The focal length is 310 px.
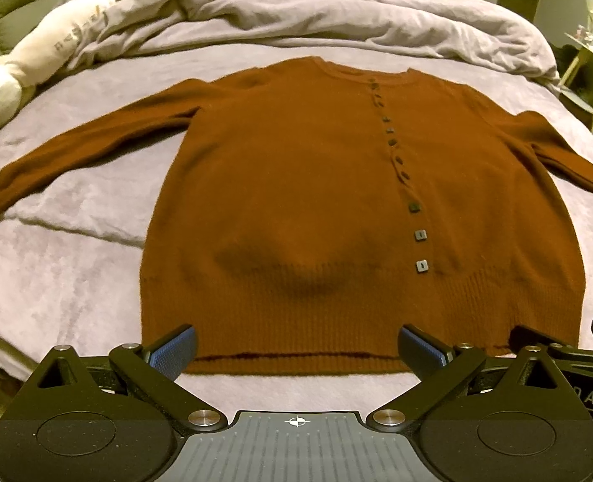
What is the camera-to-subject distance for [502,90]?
1.702 ft

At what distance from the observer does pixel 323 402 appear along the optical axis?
0.623 ft

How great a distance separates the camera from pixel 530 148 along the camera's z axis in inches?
13.61

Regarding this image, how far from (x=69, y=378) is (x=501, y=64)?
0.98 metres

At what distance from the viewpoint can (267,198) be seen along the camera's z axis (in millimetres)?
271

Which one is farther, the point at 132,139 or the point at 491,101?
the point at 491,101

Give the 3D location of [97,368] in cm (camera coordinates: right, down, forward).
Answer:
(-5.8, 3.6, 7.2)

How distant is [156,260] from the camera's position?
0.24 meters

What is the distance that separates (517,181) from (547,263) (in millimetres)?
117

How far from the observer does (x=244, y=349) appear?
0.670 ft

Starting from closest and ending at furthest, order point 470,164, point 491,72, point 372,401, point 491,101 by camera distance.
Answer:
point 372,401 → point 470,164 → point 491,101 → point 491,72

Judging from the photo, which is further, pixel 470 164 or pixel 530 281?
pixel 470 164

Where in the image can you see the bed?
(64, 276)

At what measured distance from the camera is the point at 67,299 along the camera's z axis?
22.5 cm

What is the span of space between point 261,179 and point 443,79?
1.450ft

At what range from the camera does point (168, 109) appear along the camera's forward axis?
0.38 meters

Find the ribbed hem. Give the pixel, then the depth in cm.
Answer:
(295, 353), 20.4 cm

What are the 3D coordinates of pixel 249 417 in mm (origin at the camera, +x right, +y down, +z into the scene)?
(-10, 37, 58)

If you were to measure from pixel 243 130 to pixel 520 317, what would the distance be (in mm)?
341
